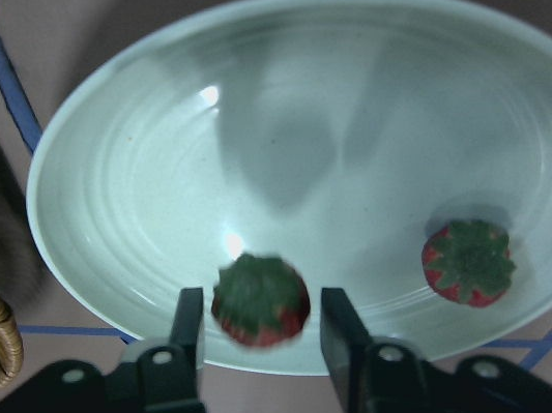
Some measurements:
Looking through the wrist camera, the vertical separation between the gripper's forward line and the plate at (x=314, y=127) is 6.0 centimeters up.
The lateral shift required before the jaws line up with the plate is 1.5 centimeters right.
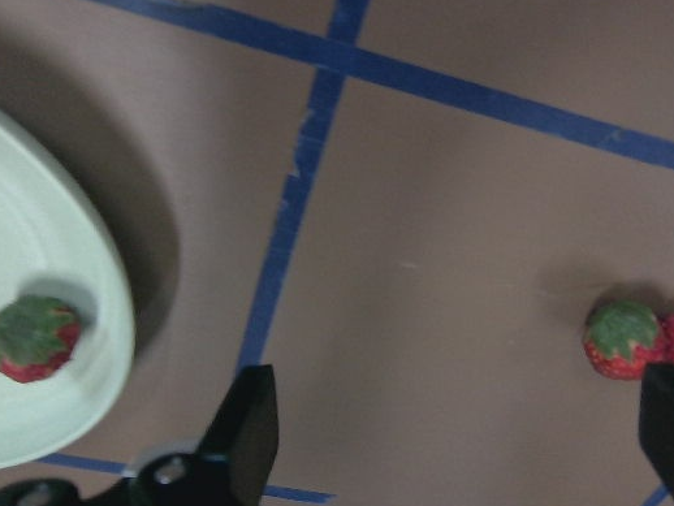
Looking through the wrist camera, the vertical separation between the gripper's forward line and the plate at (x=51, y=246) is 2.1 centimeters up.
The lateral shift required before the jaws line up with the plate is 14.2 centimeters left.
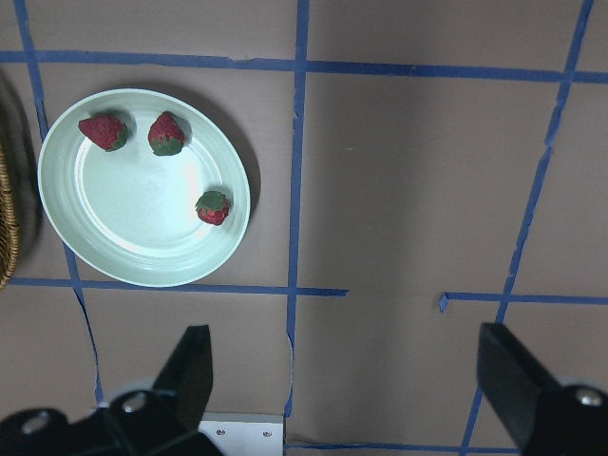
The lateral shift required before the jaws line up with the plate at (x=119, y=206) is 20.8 centimeters left.
